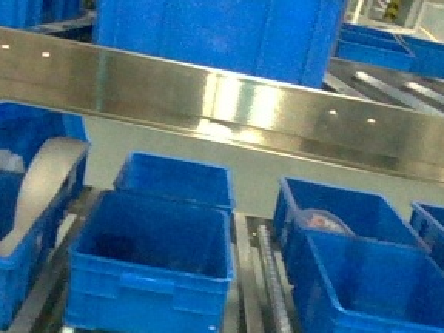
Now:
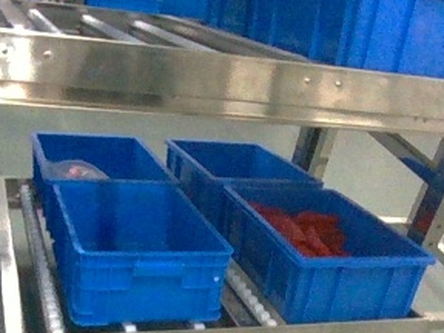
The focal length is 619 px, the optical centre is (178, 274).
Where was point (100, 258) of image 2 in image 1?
[357, 319]
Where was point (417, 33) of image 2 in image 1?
out of view
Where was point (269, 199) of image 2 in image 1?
out of view
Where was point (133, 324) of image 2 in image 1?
out of view
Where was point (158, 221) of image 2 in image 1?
[401, 286]
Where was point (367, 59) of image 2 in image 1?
out of view
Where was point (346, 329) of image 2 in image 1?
out of view
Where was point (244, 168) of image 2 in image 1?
out of view
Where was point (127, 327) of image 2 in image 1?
out of view
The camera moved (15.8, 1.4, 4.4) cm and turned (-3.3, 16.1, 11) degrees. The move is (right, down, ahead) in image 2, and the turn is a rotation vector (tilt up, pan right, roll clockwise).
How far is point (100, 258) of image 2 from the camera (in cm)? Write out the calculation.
Match in image 1: (357, 319)
Lens distortion: small
Without the rotation = (357, 319) rotated by (3.3, -16.1, -11) degrees = (181, 265)
Parallax in x = 181 - 100 = 81 px
Pixels from centre = 181 - 178 = 3 px
Depth = (focal length * move right - pixels from centre * move ahead) / parallax = (619 * 15.8 - 3 * 4.4) / 81 = (9780.2 - 13.2) / 81 = 9767 / 81 = 120.6 cm
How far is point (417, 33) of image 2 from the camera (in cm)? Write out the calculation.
Match in image 1: out of view, so can't triangulate
Depth by eye ≈ 106.0 cm
